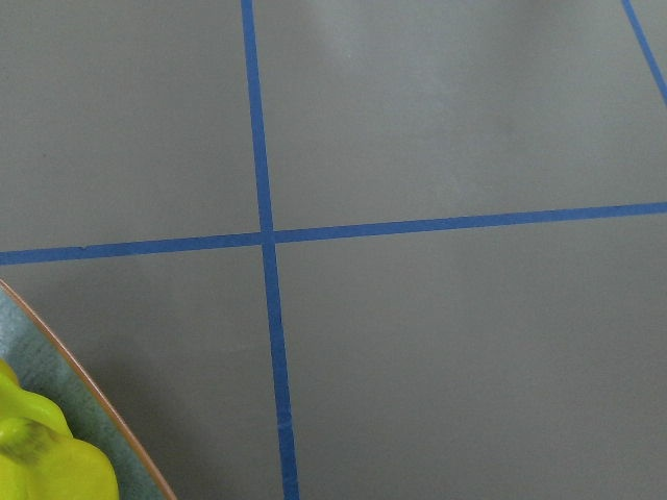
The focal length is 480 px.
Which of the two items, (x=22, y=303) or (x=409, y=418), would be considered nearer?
(x=22, y=303)

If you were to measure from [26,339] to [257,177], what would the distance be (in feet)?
0.644

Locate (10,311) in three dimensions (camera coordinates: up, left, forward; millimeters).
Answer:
(-35, 185, 277)

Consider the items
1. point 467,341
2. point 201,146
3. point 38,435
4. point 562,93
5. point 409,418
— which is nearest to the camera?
point 38,435

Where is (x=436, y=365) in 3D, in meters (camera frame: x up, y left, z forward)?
(-0.084, -0.076, 0.359)

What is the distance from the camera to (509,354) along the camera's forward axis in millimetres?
368

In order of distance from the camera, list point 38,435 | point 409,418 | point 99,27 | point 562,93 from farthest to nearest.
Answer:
1. point 562,93
2. point 99,27
3. point 409,418
4. point 38,435

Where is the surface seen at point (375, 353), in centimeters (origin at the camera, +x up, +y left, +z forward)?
(-7.5, -3.1, 35.6)

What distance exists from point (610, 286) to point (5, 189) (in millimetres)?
482

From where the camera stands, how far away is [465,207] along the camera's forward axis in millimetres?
405

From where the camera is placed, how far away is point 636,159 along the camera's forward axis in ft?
1.451

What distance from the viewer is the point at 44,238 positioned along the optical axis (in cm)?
35.5

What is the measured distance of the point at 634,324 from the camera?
0.389 m

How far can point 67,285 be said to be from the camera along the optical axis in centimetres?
34.5

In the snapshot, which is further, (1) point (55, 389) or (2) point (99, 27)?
(2) point (99, 27)

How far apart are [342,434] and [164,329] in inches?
5.73

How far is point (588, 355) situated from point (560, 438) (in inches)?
2.68

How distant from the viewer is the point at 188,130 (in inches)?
15.63

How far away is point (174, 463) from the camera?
12.47 inches

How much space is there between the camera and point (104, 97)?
15.67 inches

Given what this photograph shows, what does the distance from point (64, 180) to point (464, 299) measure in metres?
0.322

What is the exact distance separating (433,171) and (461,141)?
0.042m

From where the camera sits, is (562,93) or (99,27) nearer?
(99,27)
